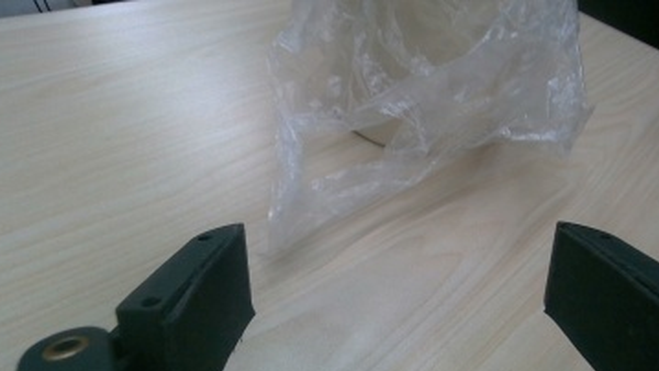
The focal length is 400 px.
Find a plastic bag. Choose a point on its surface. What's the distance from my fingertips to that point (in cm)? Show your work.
Where the fingertips would meet: pixel (393, 247), depth ≈ 11.4 cm
Plastic bag: pixel (421, 101), depth ≈ 19.7 cm
Ahead = object depth - fingertip depth = 19.7 - 11.4 = 8.3 cm
Right of the fingertips ≈ 2.1 cm
Down from the fingertips ≈ -6.6 cm
Distance = sqrt(ahead^2 + right^2 + down^2) = sqrt(8.3^2 + 2.1^2 + (-6.6)^2) = 10.8 cm
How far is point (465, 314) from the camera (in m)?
0.20
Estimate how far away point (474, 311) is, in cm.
20.7
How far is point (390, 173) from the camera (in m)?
0.22
